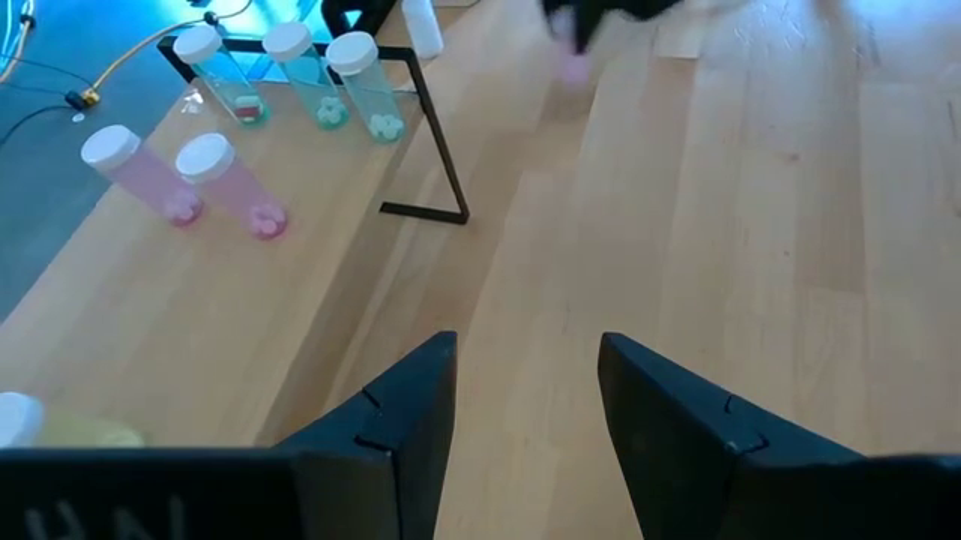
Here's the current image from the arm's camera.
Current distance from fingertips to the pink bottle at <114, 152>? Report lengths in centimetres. 26.2cm
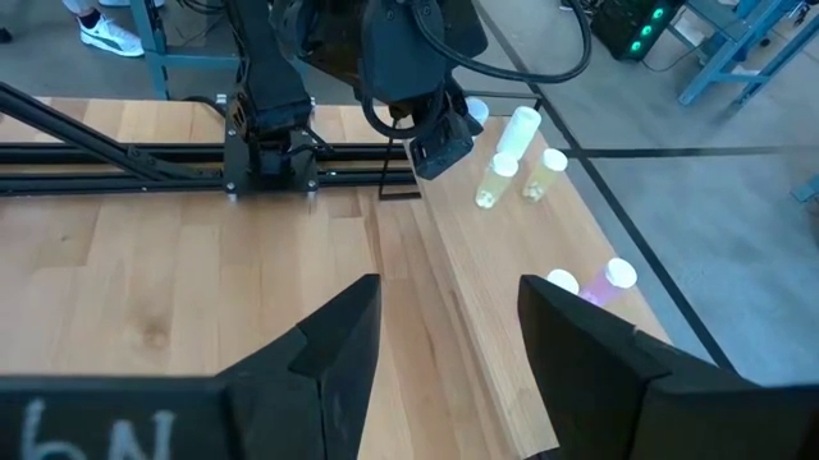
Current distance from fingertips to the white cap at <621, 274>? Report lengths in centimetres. 30.6cm
